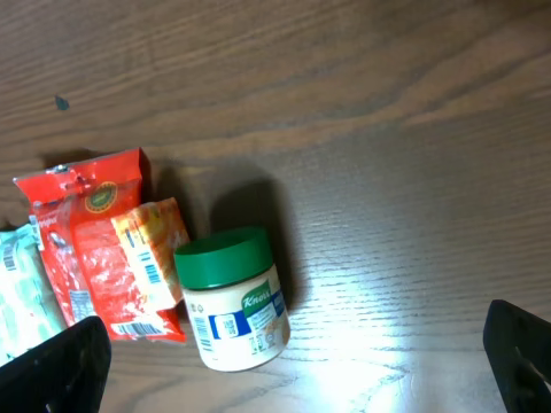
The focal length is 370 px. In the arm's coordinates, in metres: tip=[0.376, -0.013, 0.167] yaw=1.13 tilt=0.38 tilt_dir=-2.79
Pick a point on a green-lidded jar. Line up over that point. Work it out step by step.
Green-lidded jar: pixel (225, 267)
Where the gripper would land: (356, 214)
Gap right in the picture ≈ -0.074 m
Gap up in the picture ≈ -0.027 m
Picture right, in the arm's axes = (cos(yaw), sin(yaw)) = (cos(1.13), sin(1.13)) = (0.427, 0.904)
Picture up, in the arm's axes = (-sin(yaw), cos(yaw)) = (-0.904, 0.427)
Move = gap right · picture right + gap up · picture up = -0.074 · (0.427, 0.904) + (-0.027) · (-0.904, 0.427) = (-0.007, -0.078) m
Goal = tip + move = (0.376, -0.013) + (-0.007, -0.078) = (0.369, -0.091) m
Length of the move = √((-0.007)² + (-0.078)²) = 0.078 m
Already lined up (within 0.02 m)? 0.078 ≥ 0.02, so no
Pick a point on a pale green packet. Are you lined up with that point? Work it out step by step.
Pale green packet: pixel (21, 302)
Where the gripper would land: (356, 214)
Gap right in the picture ≈ -0.300 m
Gap up in the picture ≈ -0.097 m
Picture right, in the arm's axes = (cos(yaw), sin(yaw)) = (cos(1.13), sin(1.13)) = (0.427, 0.904)
Picture up, in the arm's axes = (-sin(yaw), cos(yaw)) = (-0.904, 0.427)
Move = gap right · picture right + gap up · picture up = -0.300 · (0.427, 0.904) + (-0.097) · (-0.904, 0.427) = (-0.040, -0.313) m
Goal = tip + move = (0.376, -0.013) + (-0.040, -0.313) = (0.336, -0.326) m
Length of the move = √((-0.040)² + (-0.313)²) = 0.316 m
Lined up (within 0.02 m)? 0.316 ≥ 0.02, so no
